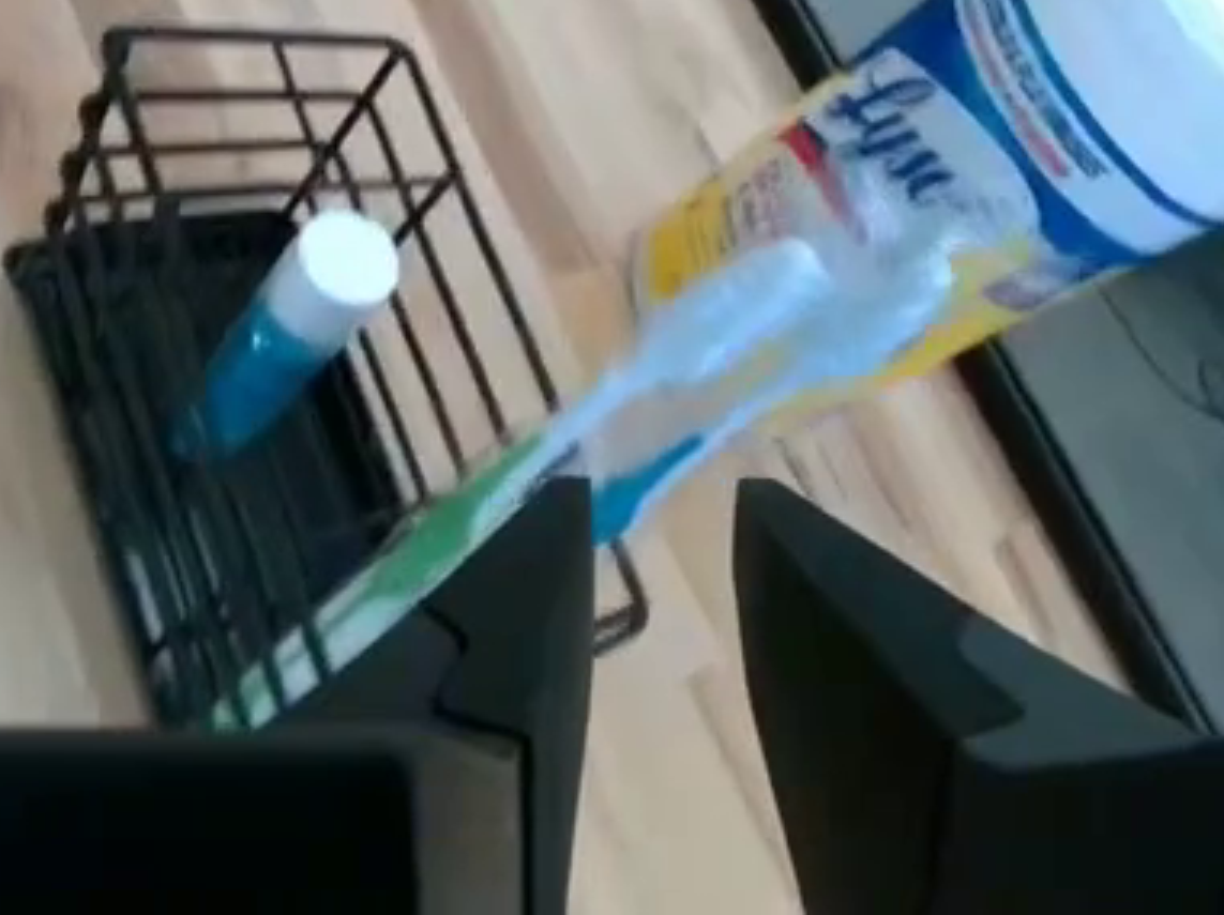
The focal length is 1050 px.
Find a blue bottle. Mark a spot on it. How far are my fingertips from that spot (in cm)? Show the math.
Where the fingertips would meet: at (665, 518), depth ≈ 10.9 cm
Blue bottle: at (326, 290), depth ≈ 21.1 cm
Forward = object depth - fingertip depth = 21.1 - 10.9 = 10.2 cm
Right of the fingertips ≈ -5.9 cm
Down from the fingertips ≈ -2.9 cm
Total distance = √(forward² + right² + down²) = √(10.2² + (-5.9)² + (-2.9)²) = 12.1 cm
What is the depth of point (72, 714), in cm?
24.4
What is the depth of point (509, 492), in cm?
18.6
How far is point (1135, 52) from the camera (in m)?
0.261
